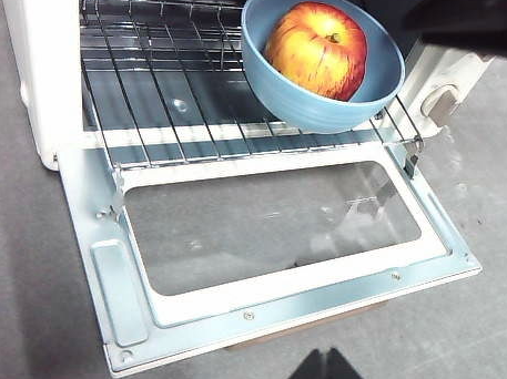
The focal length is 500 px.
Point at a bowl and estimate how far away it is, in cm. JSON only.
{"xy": [323, 110], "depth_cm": 32.6}
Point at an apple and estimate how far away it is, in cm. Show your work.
Location: (317, 50)
Edges: (275, 26), (366, 71)
Size in the image = √((366 - 275)² + (71 - 26)²) = 102 px
Real size ≈ 6.9 cm
Depth = focal length · real size / size in the image = 500 · 6.9 / 102 = 33.8 cm
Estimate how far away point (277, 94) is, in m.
0.324
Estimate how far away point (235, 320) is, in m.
0.321
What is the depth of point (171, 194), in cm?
40.4
